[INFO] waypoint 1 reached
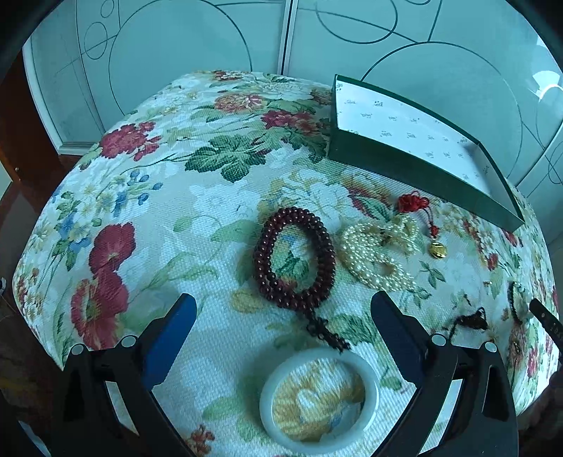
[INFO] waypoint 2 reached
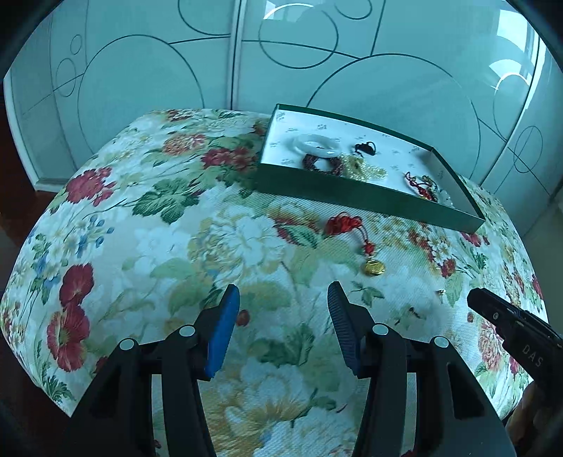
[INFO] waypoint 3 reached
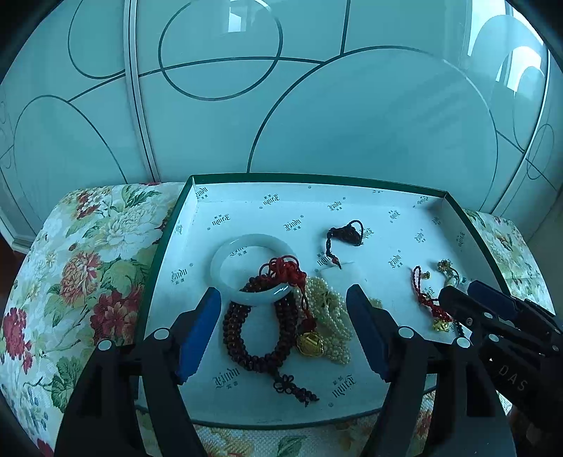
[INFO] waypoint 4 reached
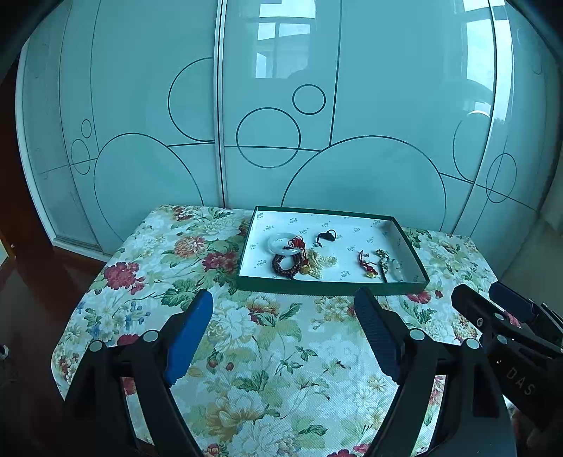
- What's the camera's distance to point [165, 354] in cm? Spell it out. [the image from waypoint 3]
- six centimetres
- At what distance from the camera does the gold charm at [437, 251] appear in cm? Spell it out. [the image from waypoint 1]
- fifteen centimetres
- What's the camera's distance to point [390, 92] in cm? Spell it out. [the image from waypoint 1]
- twenty-seven centimetres
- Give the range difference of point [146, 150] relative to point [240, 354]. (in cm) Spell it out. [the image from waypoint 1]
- eight centimetres
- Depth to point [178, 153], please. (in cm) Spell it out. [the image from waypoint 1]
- nineteen centimetres
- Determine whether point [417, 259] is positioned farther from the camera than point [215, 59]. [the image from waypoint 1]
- no
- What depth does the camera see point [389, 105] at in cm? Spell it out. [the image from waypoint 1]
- twenty-nine centimetres
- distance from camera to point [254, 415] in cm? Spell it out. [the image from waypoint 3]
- ten centimetres
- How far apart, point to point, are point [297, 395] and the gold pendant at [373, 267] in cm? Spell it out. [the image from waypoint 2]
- twelve centimetres
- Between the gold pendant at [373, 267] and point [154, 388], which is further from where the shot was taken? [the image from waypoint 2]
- the gold pendant at [373, 267]
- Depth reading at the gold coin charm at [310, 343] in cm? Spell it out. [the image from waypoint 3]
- thirteen centimetres
